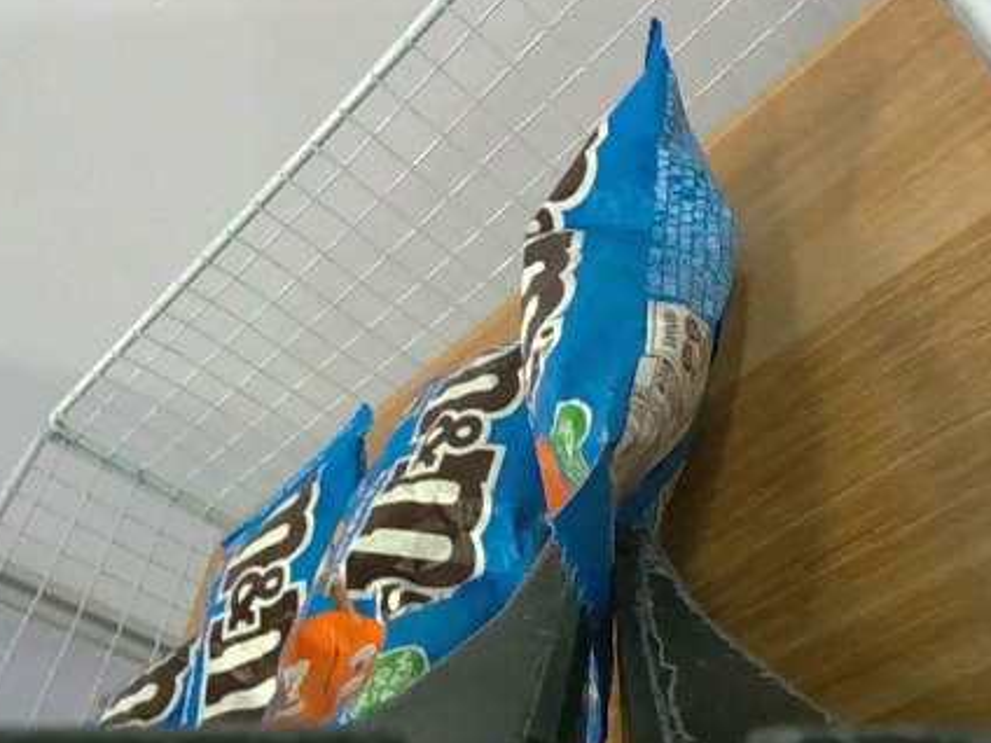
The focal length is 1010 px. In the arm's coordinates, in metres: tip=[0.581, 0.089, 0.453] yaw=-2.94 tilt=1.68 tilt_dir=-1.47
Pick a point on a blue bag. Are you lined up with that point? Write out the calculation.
Blue bag: pixel (620, 342)
Spot straight below the gripper: (699, 619)
Error right in the picture ≈ 0.021 m (as if seen from straight overhead; perspective puts the point's pixel left of the landing spot)
Error up in the picture ≈ 0.014 m
Picture right, in the arm's axes = (cos(yaw), sin(yaw)) = (cos(-2.94), sin(-2.94)) = (-0.980, -0.200)
Picture up, in the arm's axes = (-sin(yaw), cos(yaw)) = (0.200, -0.980)
Move = error right * picture right + error up * picture up = 0.021 * (-0.980, -0.200) + 0.014 * (0.200, -0.980) = (-0.018, -0.018) m
Target = tip + move = (0.581, 0.089) + (-0.018, -0.018) = (0.563, 0.071) m
Length of the move = sqrt((-0.018)^2 + (-0.018)^2) = 0.025 m
Lined up (within 0.02 m)? 0.025 >= 0.02, so no
